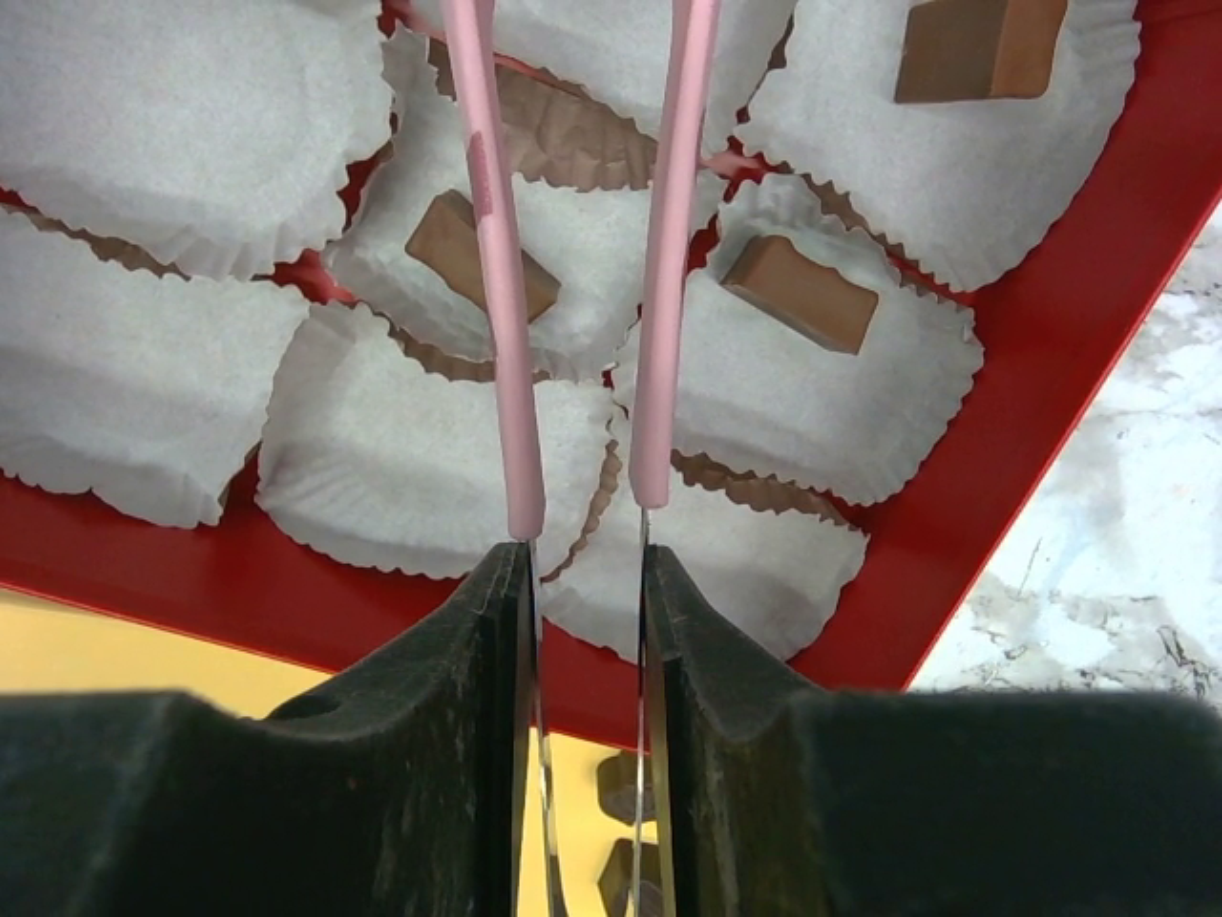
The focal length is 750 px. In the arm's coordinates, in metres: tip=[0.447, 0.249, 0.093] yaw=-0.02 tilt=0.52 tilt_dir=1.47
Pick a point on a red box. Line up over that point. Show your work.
Red box: pixel (235, 583)
Spot straight below the gripper: (586, 457)
Gap right in the picture ≈ -0.087 m
Gap up in the picture ≈ -0.020 m
Picture right, in the arm's axes = (cos(yaw), sin(yaw)) = (cos(-0.02), sin(-0.02)) = (1.000, -0.020)
Picture up, in the arm's axes = (-sin(yaw), cos(yaw)) = (0.020, 1.000)
Move = gap right × picture right + gap up × picture up = -0.087 × (1.000, -0.020) + (-0.020) × (0.020, 1.000) = (-0.087, -0.018) m
Target = tip + move = (0.447, 0.249) + (-0.087, -0.018) = (0.360, 0.231) m
Length of the move = √((-0.087)² + (-0.018)²) = 0.089 m
Already lined up (within 0.02 m)? 0.089 ≥ 0.02, so no
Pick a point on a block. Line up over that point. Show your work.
Block: pixel (969, 48)
Spot straight below the gripper: (586, 457)
Gap right in the picture ≈ 0.083 m
Gap up in the picture ≈ 0.096 m
Picture right, in the arm's axes = (cos(yaw), sin(yaw)) = (cos(-0.02), sin(-0.02)) = (1.000, -0.020)
Picture up, in the arm's axes = (-sin(yaw), cos(yaw)) = (0.020, 1.000)
Move = gap right × picture right + gap up × picture up = 0.083 × (1.000, -0.020) + 0.096 × (0.020, 1.000) = (0.085, 0.094) m
Target = tip + move = (0.447, 0.249) + (0.085, 0.094) = (0.532, 0.343) m
Length of the move = √(0.085² + 0.094²) = 0.127 m
Already lined up (within 0.02 m)? 0.127 ≥ 0.02, so no
